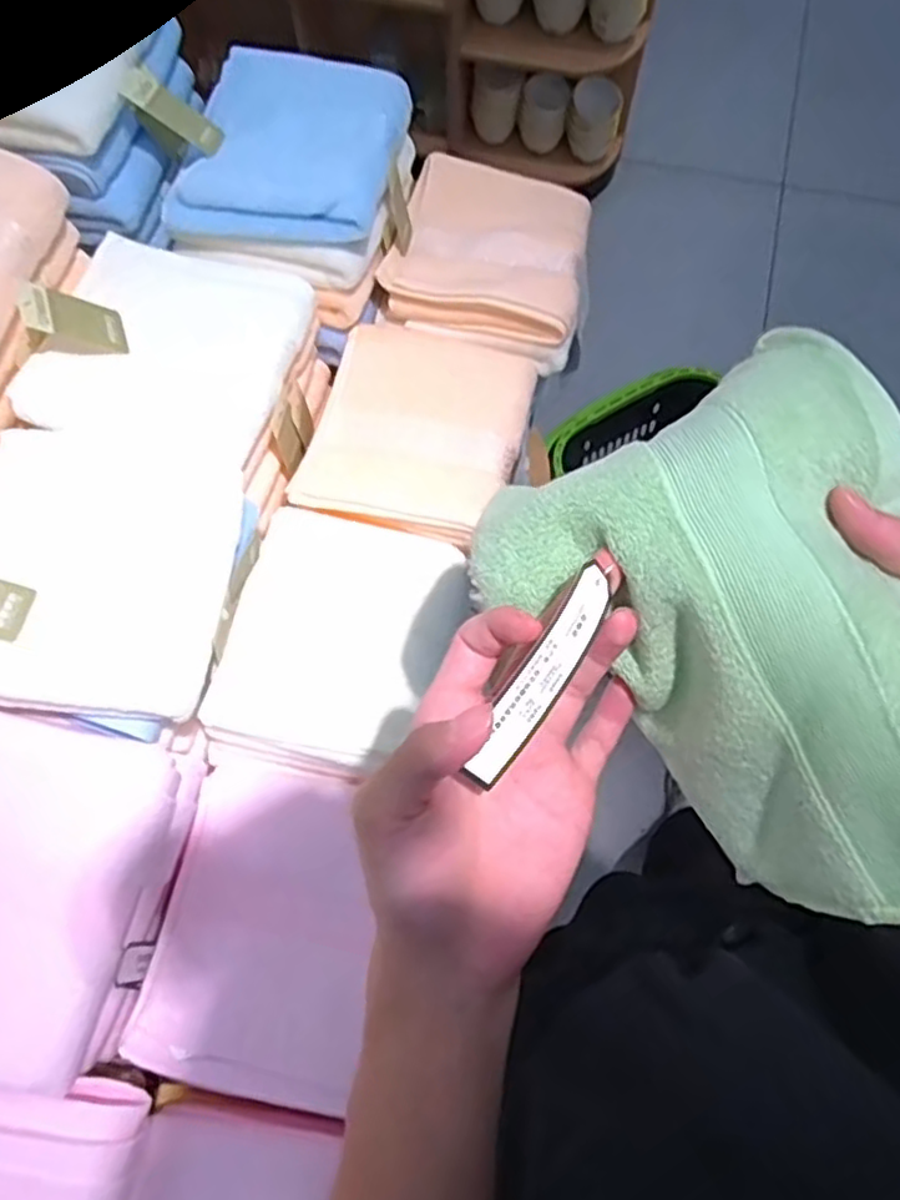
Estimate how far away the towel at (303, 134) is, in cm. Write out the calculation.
Endpoints: (169, 188), (386, 186)
Actual size ~ 17.8 cm
Apparent size = sqrt((386 - 169)**2 + (188 - 186)**2) = 217 px
Focal length ~ 780 px
Distance = focal length * actual size / apparent size = 780 * 17.8 / 217 = 64.0 cm
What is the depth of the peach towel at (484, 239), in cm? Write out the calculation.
Endpoints: (380, 265), (578, 320)
Actual size ~ 18.5 cm
Apparent size = sqrt((578 - 380)**2 + (320 - 265)**2) = 205 px
Distance = focal length * actual size / apparent size = 780 * 18.5 / 205 = 70.4 cm
